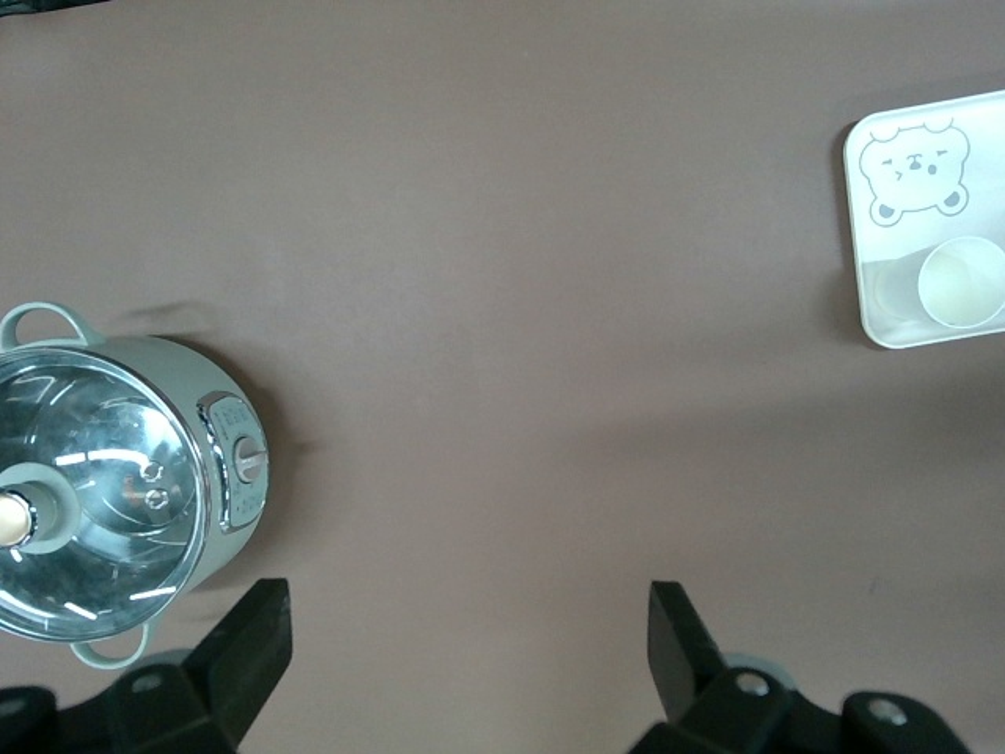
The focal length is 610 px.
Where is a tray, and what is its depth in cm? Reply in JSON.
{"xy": [884, 297], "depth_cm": 57.6}
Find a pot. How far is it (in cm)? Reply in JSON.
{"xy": [110, 486], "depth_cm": 55.7}
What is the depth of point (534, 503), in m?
0.612
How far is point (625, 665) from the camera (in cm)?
62.8
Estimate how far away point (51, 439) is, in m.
0.545
